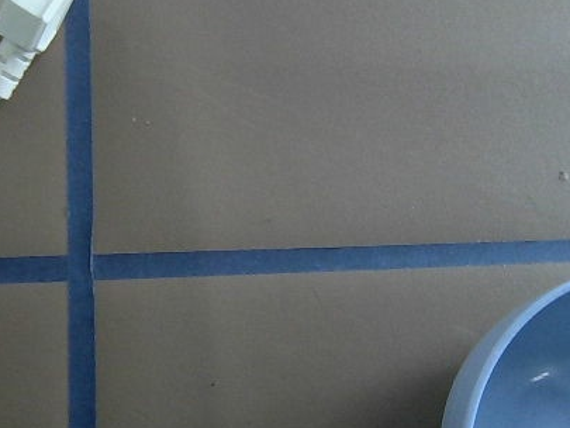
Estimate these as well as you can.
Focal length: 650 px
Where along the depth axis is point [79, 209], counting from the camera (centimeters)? Point [79, 209] is at a depth of 24.5 centimetres.
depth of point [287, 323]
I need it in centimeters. In camera coordinates, point [287, 323] has a depth of 25.7 centimetres.
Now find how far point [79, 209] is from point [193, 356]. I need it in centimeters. As the crow flies, point [193, 356] to point [79, 209] is 7.1 centimetres.
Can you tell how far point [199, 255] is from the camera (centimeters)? From the lens, point [199, 255] is about 25.3 centimetres away.
